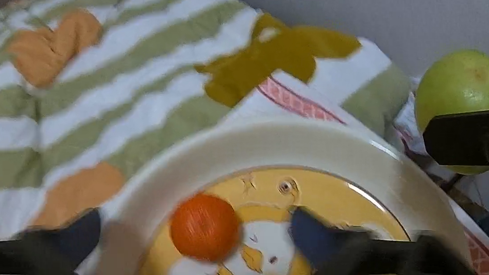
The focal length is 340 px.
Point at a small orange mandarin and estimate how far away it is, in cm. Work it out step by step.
Position in the image: (204, 223)
Opposite edges: (171, 217), (239, 237)
Size in pixels = √((239 − 171)² + (237 − 217)²) = 71 px
Actual size ≈ 3.8 cm
Distance = focal length × actual size / size in pixels = 340 × 3.8 / 71 = 18.2 cm
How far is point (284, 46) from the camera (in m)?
0.431
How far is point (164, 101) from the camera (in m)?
0.462
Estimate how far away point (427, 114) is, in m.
0.110
